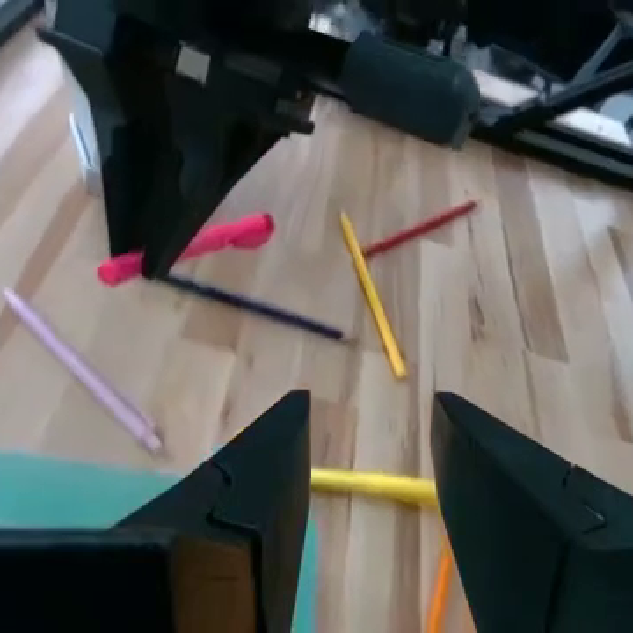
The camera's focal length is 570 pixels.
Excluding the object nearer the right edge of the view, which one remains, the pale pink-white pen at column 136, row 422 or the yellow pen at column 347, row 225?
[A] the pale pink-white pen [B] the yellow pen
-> A
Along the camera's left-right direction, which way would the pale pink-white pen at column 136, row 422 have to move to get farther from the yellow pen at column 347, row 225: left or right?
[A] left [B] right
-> A
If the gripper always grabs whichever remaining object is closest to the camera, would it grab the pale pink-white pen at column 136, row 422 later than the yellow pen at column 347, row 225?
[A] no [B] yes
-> A
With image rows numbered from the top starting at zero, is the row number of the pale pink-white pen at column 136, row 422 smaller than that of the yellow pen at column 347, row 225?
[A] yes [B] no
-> B
